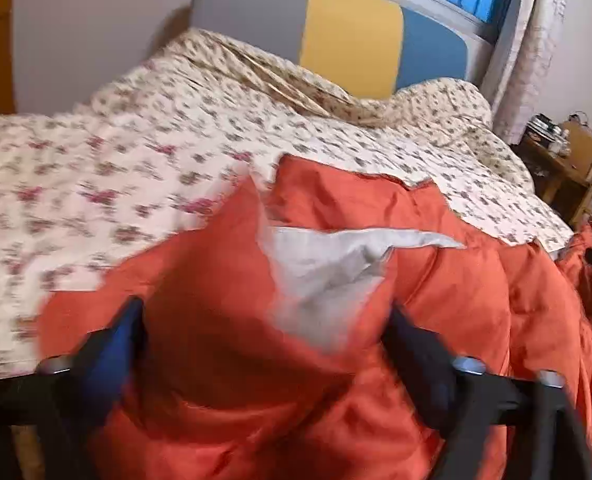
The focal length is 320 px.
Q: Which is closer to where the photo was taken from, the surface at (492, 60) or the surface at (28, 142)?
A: the surface at (28, 142)
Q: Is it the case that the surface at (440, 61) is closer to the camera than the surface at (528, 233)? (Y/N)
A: N
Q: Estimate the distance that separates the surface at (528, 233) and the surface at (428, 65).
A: 86.2 cm
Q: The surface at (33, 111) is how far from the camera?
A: 110.9 cm
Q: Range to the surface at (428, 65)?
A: 105.4 cm
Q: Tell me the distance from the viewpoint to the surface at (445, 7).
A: 117.3 cm
